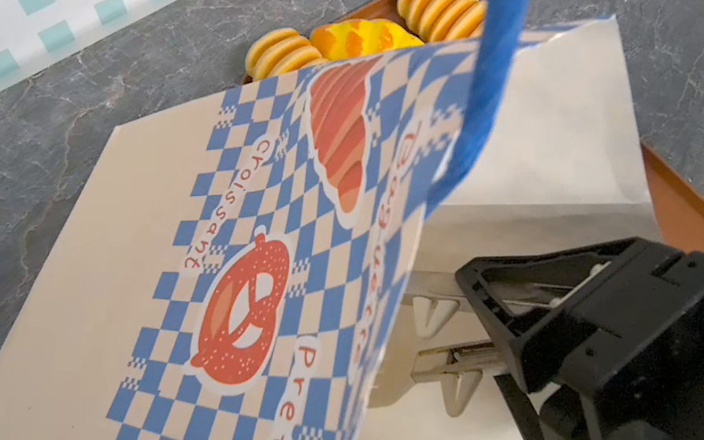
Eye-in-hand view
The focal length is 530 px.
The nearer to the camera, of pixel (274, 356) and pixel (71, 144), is pixel (274, 356).
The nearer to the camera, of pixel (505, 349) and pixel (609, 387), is pixel (609, 387).
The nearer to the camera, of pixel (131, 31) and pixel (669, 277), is pixel (669, 277).
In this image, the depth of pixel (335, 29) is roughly 47.7 cm.
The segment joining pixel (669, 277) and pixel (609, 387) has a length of 4.4 cm.
